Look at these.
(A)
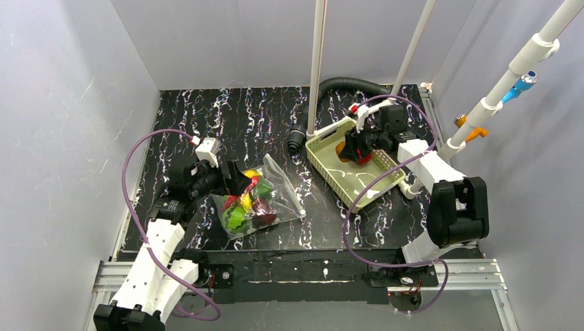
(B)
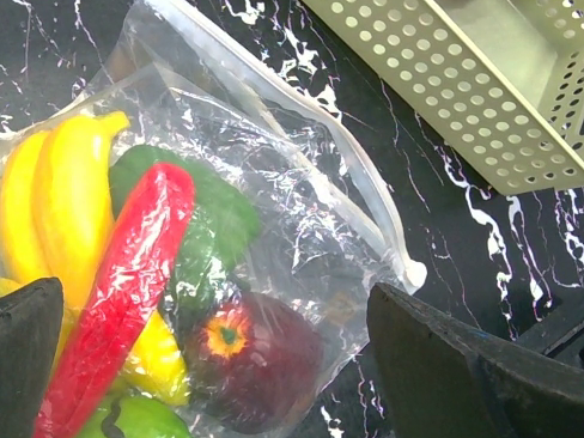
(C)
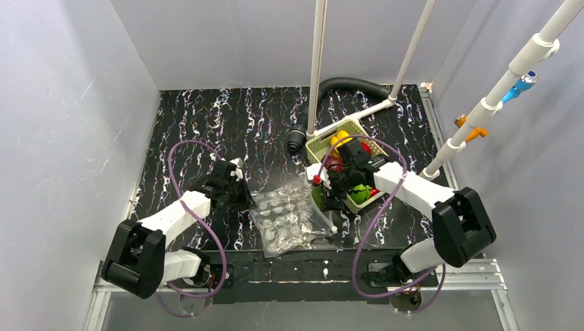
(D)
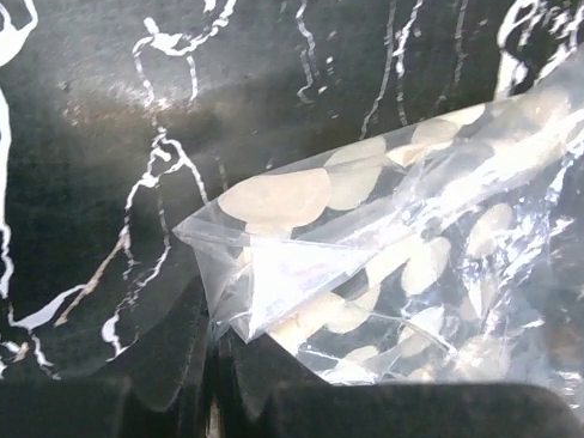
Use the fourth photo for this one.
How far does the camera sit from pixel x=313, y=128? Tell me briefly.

Roughly 17.4 cm from the viewpoint.

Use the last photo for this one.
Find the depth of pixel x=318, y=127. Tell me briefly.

Somewhere near 17.5 cm.

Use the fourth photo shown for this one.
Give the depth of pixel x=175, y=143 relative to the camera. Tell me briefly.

Around 14.6 cm.

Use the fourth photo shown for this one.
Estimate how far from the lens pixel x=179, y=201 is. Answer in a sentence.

It's about 15.5 cm away.

